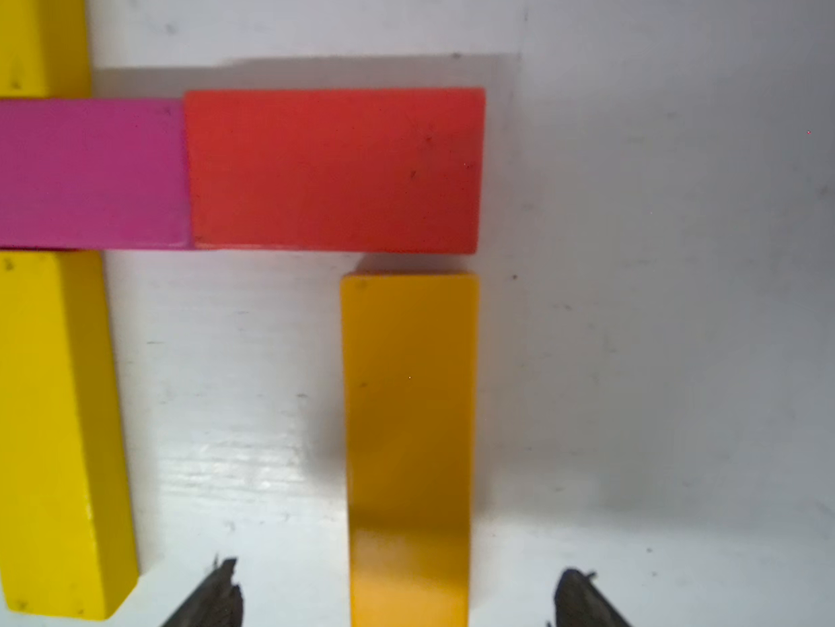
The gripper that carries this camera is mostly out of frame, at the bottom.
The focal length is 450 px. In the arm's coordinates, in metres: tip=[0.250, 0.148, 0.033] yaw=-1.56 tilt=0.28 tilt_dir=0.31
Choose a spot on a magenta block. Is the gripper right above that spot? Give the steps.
Magenta block: pixel (49, 174)
Going straight down, the gripper lands at: (409, 564)
Gap right in the picture ≈ -0.080 m
Gap up in the picture ≈ 0.081 m
Picture right, in the arm's axes = (cos(yaw), sin(yaw)) = (cos(-1.56), sin(-1.56)) = (0.011, -1.000)
Picture up, in the arm's axes = (-sin(yaw), cos(yaw)) = (1.000, 0.011)
Move = gap right * picture right + gap up * picture up = -0.080 * (0.011, -1.000) + 0.081 * (1.000, 0.011) = (0.080, 0.081) m
Target = tip + move = (0.250, 0.148) + (0.080, 0.081) = (0.330, 0.229) m
Distance to move = sqrt(0.080^2 + 0.081^2) = 0.114 m
Lined up (within 0.02 m)? 0.114 >= 0.02, so no
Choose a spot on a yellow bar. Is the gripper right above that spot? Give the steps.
Yellow bar: pixel (27, 300)
Going straight down, the gripper lands at: (409, 564)
Gap right in the picture ≈ -0.091 m
Gap up in the picture ≈ 0.055 m
Picture right, in the arm's axes = (cos(yaw), sin(yaw)) = (cos(-1.56), sin(-1.56)) = (0.011, -1.000)
Picture up, in the arm's axes = (-sin(yaw), cos(yaw)) = (1.000, 0.011)
Move = gap right * picture right + gap up * picture up = -0.091 * (0.011, -1.000) + 0.055 * (1.000, 0.011) = (0.054, 0.092) m
Target = tip + move = (0.250, 0.148) + (0.054, 0.092) = (0.304, 0.240) m
Distance to move = sqrt(0.054^2 + 0.092^2) = 0.107 m
Lined up (within 0.02 m)? 0.107 >= 0.02, so no
